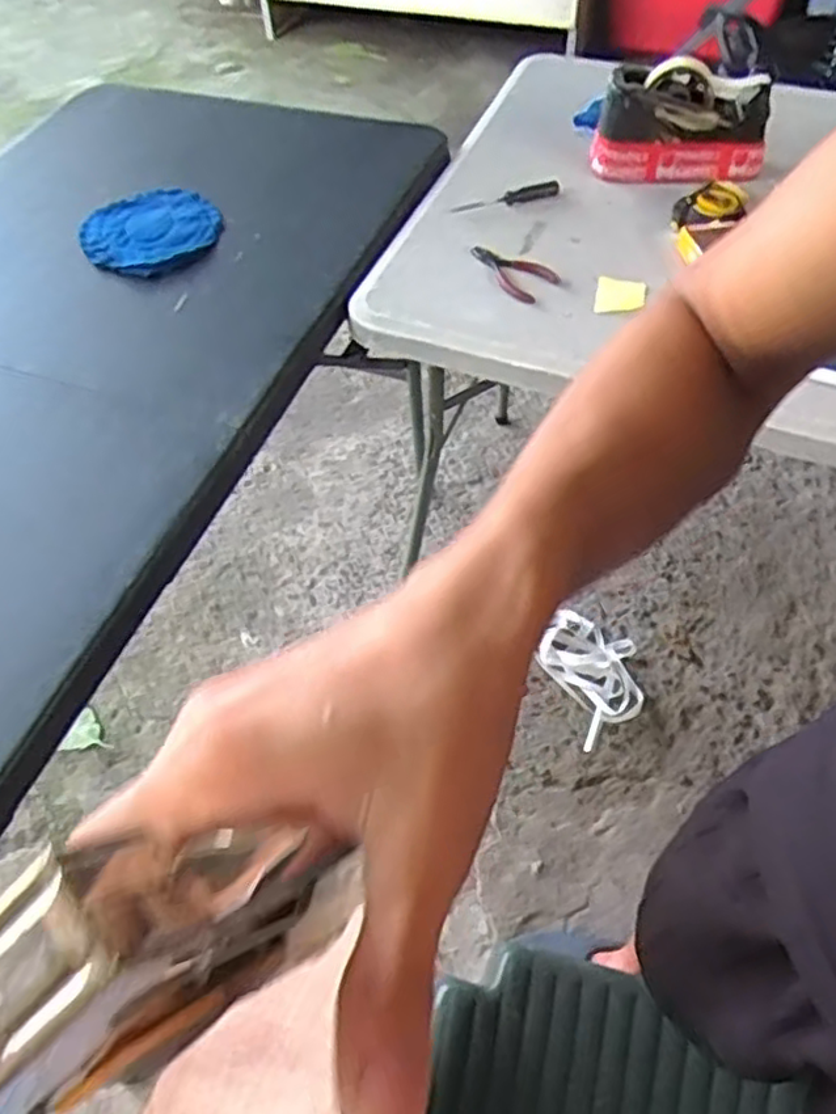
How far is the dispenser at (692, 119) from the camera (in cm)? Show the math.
Edges: (598, 120), (768, 120)
True size across the line of sight ≈ 20.9 cm
Size in the image = 768 − 598 = 170 px
Focal length ≈ 790 px
Distance = focal length × true size ÷ size in the image = 790 × 20.9 ÷ 170 = 97.1 cm
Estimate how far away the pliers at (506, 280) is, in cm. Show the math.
Edges: (471, 254), (561, 279)
True size across the line of sight ≈ 10.5 cm
Size in the image = √((561 − 471)² + (279 − 254)²) = 93 px
Distance = focal length × true size ÷ size in the image = 790 × 10.5 ÷ 93 = 89.2 cm
